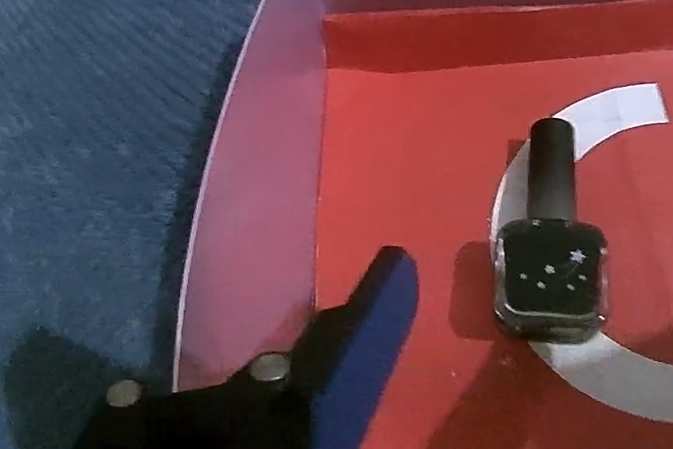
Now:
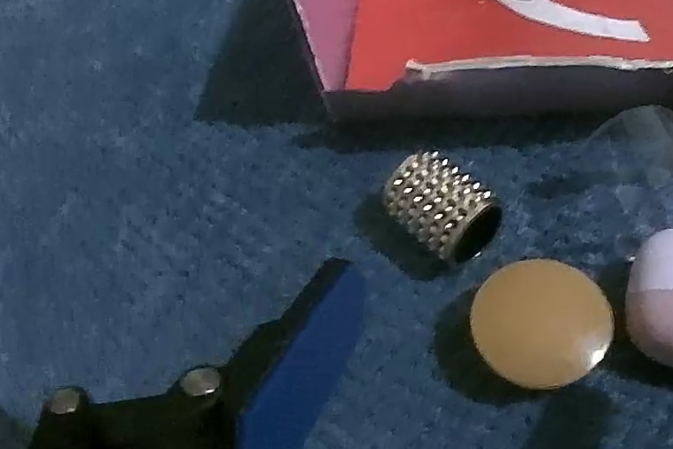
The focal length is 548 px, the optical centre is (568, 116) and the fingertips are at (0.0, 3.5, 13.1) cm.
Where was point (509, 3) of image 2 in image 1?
[550, 355]
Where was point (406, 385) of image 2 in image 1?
out of view
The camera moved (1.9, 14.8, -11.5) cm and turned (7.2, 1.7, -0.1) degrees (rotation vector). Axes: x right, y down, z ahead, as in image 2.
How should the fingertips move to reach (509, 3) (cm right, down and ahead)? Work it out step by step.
Match in image 1: (550, 355)
Lens distortion: large, but it has little effect on this depth
Corrected for the turn = (550, 355) rotated by (-7.2, -1.7, 0.1) degrees = (531, 443)
Disparity in y = 443 - 3 = 440 px
Pixels from centre = 443 - 116 = 327 px
Depth = (focal length * move down - pixels from centre * move ahead) / disparity = (548 * 14.8 - 327 * (-11.5)) / 440 = (8110.4 - (-3760.5)) / 440 = 11870.9 / 440 = 27.0 cm
Right of the camera = (x - centre x) * depth / focal length = (509 - 568) * 27.0 / 548 = -2.9 cm
Down from the camera = (y - centre y) * depth / focal length = (3 - 116) * 27.0 / 548 = -5.6 cm
From the fingertips = (right, down, depth) - fingertips = (-2.9, -5.6, 27.0) - (0.0, 3.5, 13.1) = (-2.9, -9.1, 13.9) cm
Between the fingers? no
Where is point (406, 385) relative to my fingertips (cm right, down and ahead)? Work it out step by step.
Match in image 1: out of view, so can't triangulate
Estimated depth ~ 13.3 cm
Right of the camera ~ -4.4 cm
Down from the camera ~ 7.4 cm
From the fingertips = (right, down, depth) - fingertips = (-4.4, 7.4, 13.3) - (0.0, 3.5, 13.1) = (-4.4, 3.9, 0.2) cm
Between the fingers? no
